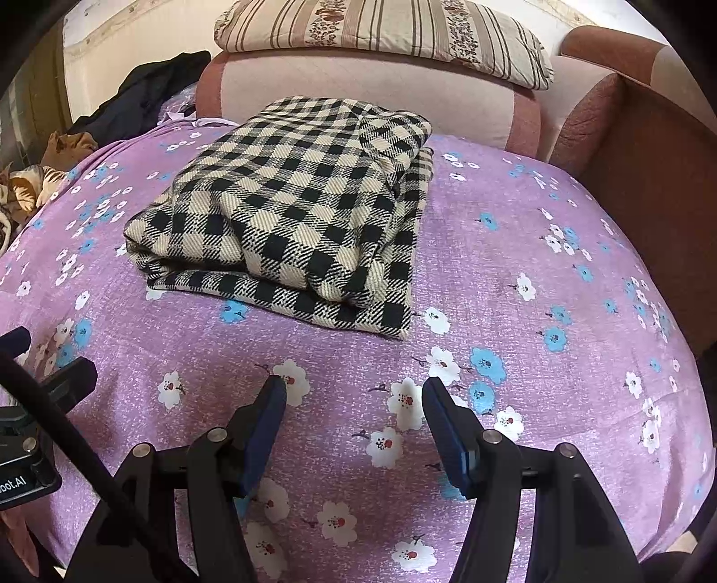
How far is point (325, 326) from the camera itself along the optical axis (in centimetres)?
16.6

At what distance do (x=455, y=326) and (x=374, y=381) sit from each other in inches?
2.75

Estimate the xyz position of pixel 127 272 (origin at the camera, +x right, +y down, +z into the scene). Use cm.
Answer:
(-19.7, -3.0, 17.9)

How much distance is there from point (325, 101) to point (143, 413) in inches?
14.28

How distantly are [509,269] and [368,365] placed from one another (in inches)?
6.24

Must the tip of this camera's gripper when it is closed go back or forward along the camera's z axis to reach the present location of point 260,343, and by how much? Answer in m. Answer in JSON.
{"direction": "forward", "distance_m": 0.024}

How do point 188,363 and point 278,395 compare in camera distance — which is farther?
point 188,363

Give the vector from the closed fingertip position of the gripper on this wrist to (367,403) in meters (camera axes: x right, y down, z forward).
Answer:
(0.006, 0.014, 0.009)

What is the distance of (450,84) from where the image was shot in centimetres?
42.1

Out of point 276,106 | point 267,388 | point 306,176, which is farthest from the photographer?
point 276,106

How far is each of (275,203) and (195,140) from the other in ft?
1.419

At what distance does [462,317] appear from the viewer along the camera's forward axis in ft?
0.594

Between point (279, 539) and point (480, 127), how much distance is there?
2.366ft

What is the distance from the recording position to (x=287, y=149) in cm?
19.5

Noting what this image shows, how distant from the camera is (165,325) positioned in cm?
15.2

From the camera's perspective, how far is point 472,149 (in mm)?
415

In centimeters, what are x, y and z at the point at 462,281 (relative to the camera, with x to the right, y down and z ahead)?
(8.4, -2.0, 20.2)

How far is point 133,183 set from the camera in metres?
0.286

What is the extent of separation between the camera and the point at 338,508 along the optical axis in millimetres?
103

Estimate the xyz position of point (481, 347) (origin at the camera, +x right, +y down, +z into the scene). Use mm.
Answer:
(84, 27, 168)

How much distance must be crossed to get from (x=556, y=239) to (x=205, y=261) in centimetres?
35.4

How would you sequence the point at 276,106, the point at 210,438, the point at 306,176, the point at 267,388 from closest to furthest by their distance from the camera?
the point at 210,438 < the point at 267,388 < the point at 306,176 < the point at 276,106

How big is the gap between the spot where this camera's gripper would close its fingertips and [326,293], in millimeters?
52

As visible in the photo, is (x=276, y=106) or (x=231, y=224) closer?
(x=231, y=224)

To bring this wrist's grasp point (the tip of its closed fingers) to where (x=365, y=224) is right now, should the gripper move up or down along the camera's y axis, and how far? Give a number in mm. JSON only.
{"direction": "up", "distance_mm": 86}

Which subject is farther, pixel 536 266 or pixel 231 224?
pixel 536 266

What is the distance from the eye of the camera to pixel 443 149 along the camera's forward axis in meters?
0.389
